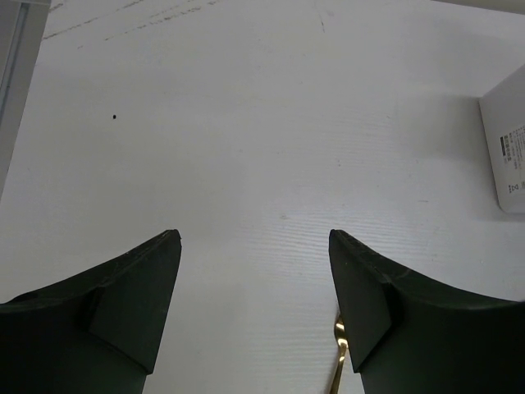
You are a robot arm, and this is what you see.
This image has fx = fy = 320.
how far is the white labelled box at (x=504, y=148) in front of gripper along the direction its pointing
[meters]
0.170m.
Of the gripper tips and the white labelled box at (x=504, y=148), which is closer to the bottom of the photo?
The gripper tips.
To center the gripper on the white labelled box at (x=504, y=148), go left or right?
Right.
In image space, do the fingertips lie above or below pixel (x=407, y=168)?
Below.
